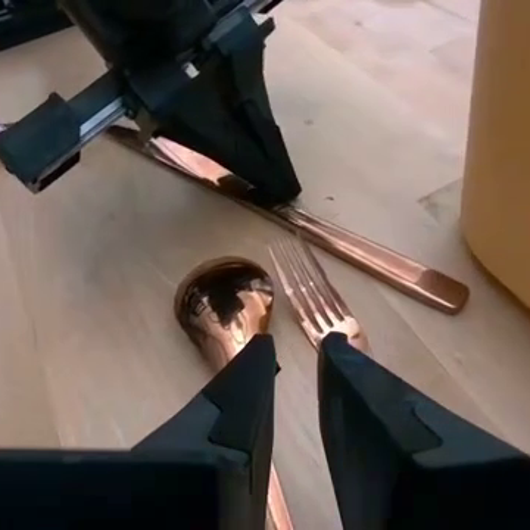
Operator: Gripper needs to go left or right to reach the spoon at 224,296?
Robot: Left
Operator: side-to-side offset of the fork at 323,311 from fingertips
(in inches)
Robot: 0.8 inches to the right
Operator: Robot, how far forward along the gripper's axis is the spoon at 224,296 from your fingertips? (in inches)
Robot: 3.6 inches
Operator: Still short of the fork at 323,311 after the jaws advance 6 inches straight ahead? Answer yes or no.
Robot: No
